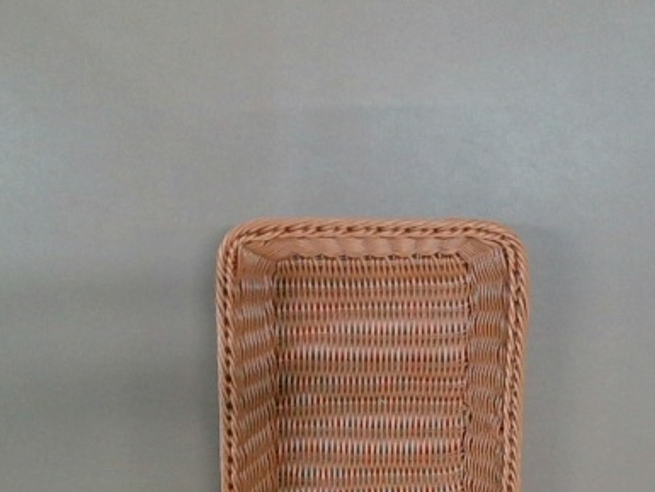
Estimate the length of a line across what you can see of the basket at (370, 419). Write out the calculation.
Real span ≈ 24.3 cm
Edges: (222, 422), (521, 422)
Apparent span = 521 − 222 = 299 px
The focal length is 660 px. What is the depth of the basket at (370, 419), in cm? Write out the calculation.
Depth = focal length × real span / apparent span = 660 × 24.3 / 299 = 53.6 cm
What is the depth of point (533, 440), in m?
0.600
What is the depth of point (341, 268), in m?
0.570
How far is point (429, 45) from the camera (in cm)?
55.6
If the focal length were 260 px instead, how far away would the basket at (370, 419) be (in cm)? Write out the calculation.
Depth = focal length × real span / apparent span = 260 × 24.3 / 299 = 21.1 cm
